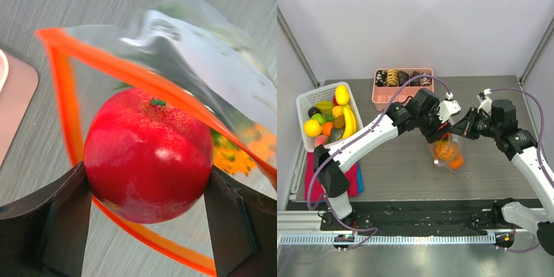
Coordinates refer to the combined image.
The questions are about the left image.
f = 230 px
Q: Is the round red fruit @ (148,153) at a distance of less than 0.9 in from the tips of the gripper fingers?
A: no
